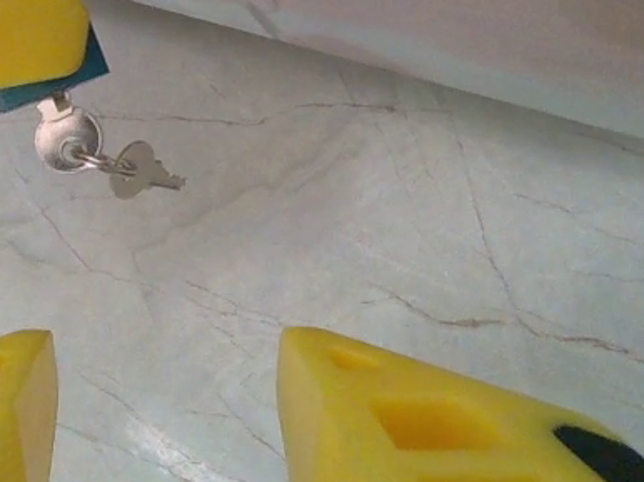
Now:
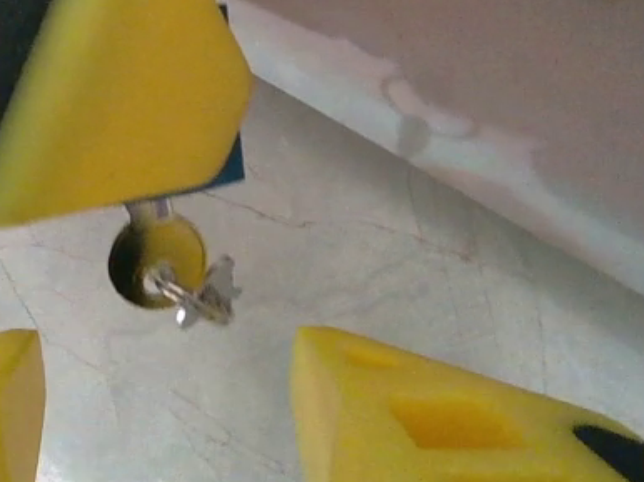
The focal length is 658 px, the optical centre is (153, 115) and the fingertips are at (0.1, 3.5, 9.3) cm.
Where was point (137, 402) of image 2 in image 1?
[163, 299]
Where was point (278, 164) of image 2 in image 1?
[238, 81]
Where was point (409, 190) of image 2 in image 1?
[337, 70]
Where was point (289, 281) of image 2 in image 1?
[260, 168]
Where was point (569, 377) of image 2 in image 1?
[492, 182]
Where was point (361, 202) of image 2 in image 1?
[303, 90]
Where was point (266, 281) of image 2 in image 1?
[242, 174]
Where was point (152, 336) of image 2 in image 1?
[165, 243]
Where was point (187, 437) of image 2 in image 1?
[204, 315]
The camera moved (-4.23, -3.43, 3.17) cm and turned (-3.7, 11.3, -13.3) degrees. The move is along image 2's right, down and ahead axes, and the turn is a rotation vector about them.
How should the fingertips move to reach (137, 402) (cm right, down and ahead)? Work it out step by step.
Match in image 1: (163, 299)
Lens distortion: small
With the camera's turn undone = (163, 299) rotated by (3.7, -11.3, 13.3) degrees = (-5, 240)
Parallax in y = 240 - 402 = -162 px
Pixels from centre = 240 - 115 = 125 px
Depth = (focal length * move down - pixels from centre * move ahead) / parallax = (658 * (-3.43) - 125 * 3.17) / (-162) = (-2256.94 - 396.25) / (-162) = -2653.19 / (-162) = 16.4 cm
Right of the camera = (x - centre x) * depth / focal length = (137 - 153) * 16.4 / 658 = -0.4 cm
Down from the camera = (y - centre y) * depth / focal length = (402 - 115) * 16.4 / 658 = 7.2 cm
Offset = (right, down, depth) - fingertips = (-0.4, 7.2, 16.4) - (0.1, 3.5, 9.3) = (-0.5, 3.7, 7.1) cm
If I closed now, would that point be between the fingertips? no
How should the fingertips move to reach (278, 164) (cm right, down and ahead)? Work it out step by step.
Match in image 1: (238, 81)
Lens distortion: small
With the camera's turn undone = (238, 81) rotated by (3.7, -11.3, 13.3) degrees = (119, 44)
Parallax in x = 119 - 278 = -159 px
Pixels from centre = 119 - 153 = -34 px
Depth = (focal length * move right - pixels from centre * move ahead) / parallax = (658 * (-4.23) - (-34) * 3.17) / (-159) = (-2783.34 - (-107.78)) / (-159) = -2675.56 / (-159) = 16.8 cm
Right of the camera = (x - centre x) * depth / focal length = (278 - 153) * 16.8 / 658 = 3.2 cm
Down from the camera = (y - centre y) * depth / focal length = (164 - 115) * 16.8 / 658 = 1.3 cm
Offset = (right, down, depth) - fingertips = (3.2, 1.3, 16.8) - (0.1, 3.5, 9.3) = (3.1, -2.2, 7.5) cm
If I closed now, would that point be between the fingertips? no
